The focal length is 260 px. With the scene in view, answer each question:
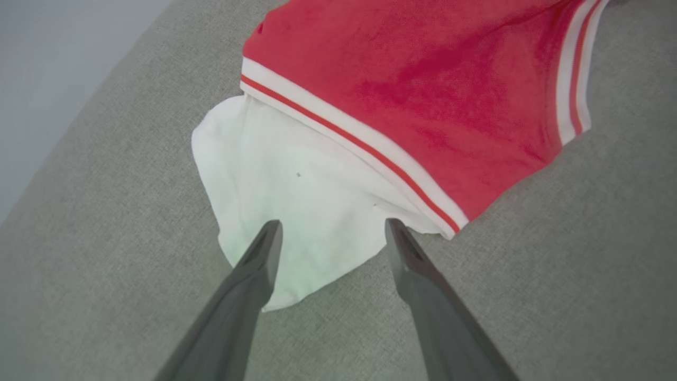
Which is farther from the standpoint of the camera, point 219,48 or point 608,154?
point 219,48

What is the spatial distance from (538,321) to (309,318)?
12.9 centimetres

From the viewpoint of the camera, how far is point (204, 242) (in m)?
0.168

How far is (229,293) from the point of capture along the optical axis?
68 mm

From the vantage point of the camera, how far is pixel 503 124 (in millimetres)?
148

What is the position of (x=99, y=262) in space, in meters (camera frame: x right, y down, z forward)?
(-0.171, 0.058, 0.181)

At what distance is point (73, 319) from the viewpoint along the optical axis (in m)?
0.177

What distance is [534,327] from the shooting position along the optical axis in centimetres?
14.0

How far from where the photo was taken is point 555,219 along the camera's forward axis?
14.5 cm

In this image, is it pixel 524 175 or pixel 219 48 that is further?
pixel 219 48

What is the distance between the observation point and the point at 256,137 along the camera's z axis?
0.165 metres

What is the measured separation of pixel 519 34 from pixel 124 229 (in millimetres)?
291

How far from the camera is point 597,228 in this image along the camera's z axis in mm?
143

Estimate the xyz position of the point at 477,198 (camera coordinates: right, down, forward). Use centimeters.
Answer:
(7.8, 0.9, 14.3)

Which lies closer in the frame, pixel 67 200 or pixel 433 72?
pixel 433 72

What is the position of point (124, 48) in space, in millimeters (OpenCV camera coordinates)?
(-188, -118, 222)

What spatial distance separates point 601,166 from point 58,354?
385 millimetres

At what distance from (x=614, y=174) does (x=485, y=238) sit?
0.286 ft

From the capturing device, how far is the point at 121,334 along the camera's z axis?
168 mm

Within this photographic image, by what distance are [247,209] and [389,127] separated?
9.9 cm

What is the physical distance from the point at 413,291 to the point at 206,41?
8.88 inches
